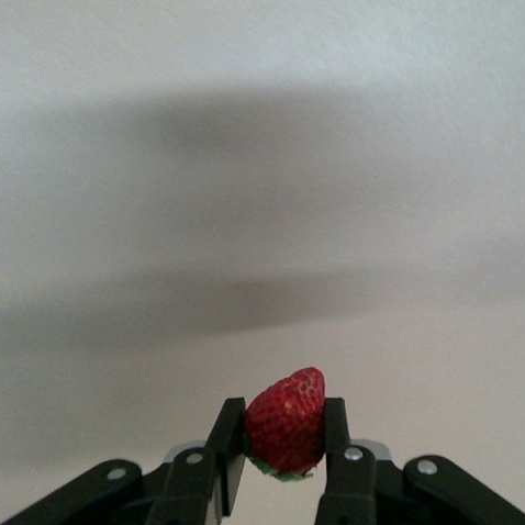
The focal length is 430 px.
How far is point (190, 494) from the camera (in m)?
0.10
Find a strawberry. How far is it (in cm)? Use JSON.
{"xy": [285, 429], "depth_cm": 13.9}
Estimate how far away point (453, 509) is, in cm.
9.3
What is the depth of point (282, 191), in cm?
24.4
